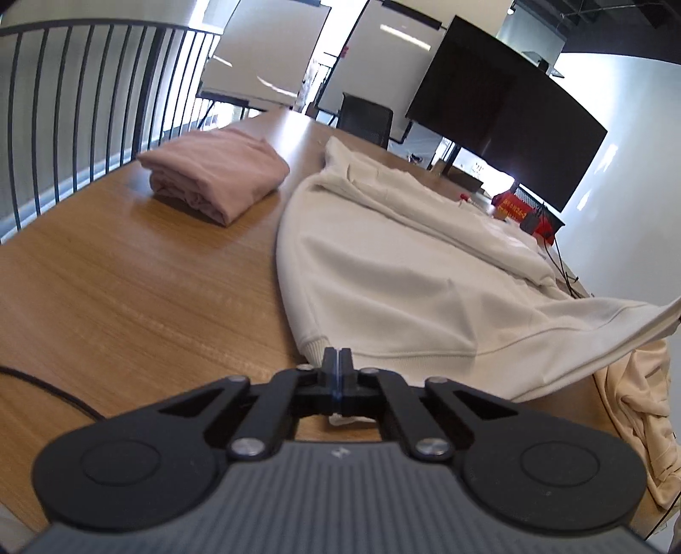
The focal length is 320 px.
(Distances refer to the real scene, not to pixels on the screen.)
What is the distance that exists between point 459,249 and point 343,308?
0.319m

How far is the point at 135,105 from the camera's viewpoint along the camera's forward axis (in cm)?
109.0

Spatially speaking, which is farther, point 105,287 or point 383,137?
point 383,137

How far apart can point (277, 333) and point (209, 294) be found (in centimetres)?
6.1

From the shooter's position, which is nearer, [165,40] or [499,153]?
[165,40]

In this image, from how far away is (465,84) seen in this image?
1282 mm

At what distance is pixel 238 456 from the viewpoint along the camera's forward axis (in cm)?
5.5

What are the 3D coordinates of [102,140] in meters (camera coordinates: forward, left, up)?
(0.981, 1.040, 0.602)

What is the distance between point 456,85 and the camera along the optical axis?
1295 millimetres

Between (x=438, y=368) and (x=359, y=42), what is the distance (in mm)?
1686

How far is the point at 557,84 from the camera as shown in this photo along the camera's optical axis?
116.5 centimetres

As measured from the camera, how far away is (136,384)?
0.485 feet

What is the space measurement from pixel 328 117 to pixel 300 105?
6.74 inches

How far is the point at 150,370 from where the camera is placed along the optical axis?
6.26 inches

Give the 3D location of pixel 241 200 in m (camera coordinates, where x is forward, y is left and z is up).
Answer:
(0.314, 0.105, 0.082)

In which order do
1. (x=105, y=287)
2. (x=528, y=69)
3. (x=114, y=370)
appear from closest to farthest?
1. (x=114, y=370)
2. (x=105, y=287)
3. (x=528, y=69)

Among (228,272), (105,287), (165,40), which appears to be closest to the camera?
(105,287)

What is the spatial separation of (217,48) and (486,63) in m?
1.376

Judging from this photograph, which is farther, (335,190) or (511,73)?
(511,73)

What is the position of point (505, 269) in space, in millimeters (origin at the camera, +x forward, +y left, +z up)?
(515, -297, 15)

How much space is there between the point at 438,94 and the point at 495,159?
1.554ft

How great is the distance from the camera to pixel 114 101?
0.901 metres

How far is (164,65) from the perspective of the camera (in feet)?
3.521
